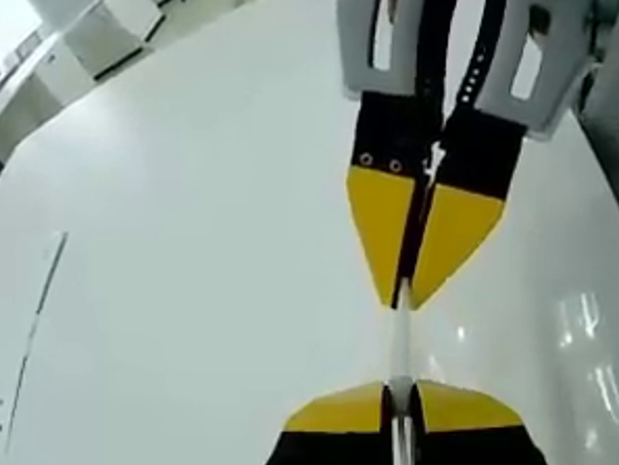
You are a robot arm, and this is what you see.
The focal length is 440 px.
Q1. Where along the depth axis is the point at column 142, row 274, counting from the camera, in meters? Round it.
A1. The camera is 0.39 meters from the point at column 142, row 274.

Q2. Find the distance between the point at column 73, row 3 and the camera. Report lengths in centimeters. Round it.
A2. Maybe 323 centimeters.

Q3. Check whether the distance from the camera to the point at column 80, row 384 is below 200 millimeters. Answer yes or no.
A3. no

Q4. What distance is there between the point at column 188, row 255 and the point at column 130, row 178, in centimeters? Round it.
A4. Estimated: 20 centimeters.

